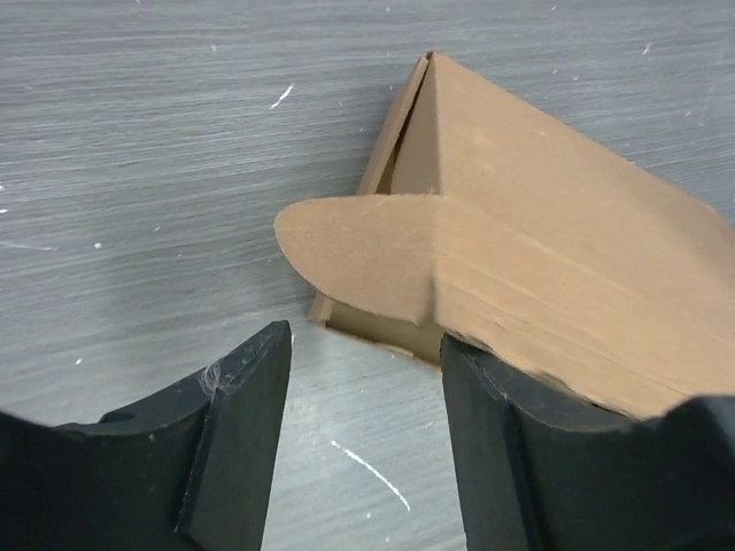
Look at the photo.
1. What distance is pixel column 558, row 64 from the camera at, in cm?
Somewhere near 38.5 centimetres.
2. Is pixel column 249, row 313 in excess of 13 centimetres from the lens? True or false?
True.
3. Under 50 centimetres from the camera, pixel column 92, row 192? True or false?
True.
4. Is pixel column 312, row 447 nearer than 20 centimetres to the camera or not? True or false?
False.
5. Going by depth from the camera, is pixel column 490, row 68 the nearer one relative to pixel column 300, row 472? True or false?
False.
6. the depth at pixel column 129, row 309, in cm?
Roughly 28.5 centimetres from the viewpoint.
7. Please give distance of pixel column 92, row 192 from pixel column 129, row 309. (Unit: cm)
My estimate is 7.8 centimetres.
